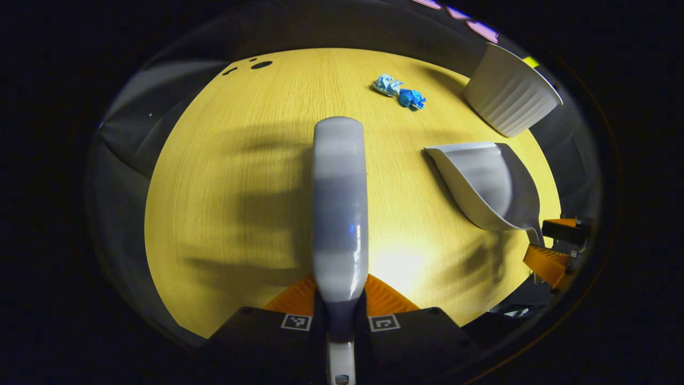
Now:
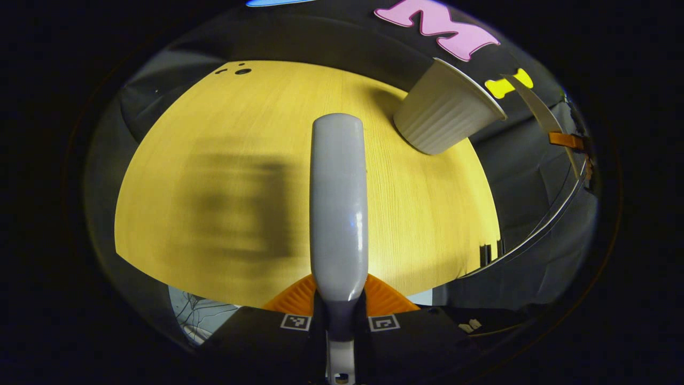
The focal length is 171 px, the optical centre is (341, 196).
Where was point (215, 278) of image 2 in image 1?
hidden
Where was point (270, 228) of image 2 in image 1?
hidden
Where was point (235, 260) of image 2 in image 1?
hidden
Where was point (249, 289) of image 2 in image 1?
hidden
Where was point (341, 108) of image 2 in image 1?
hidden
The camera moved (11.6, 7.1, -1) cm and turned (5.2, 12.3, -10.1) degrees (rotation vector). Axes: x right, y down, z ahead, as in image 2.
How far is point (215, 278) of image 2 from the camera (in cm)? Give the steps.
Same point in image 1: hidden, so can't triangulate
Depth ≈ 16.0 cm
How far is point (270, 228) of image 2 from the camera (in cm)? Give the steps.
Same point in image 1: hidden, so can't triangulate
Depth ≈ 21.5 cm
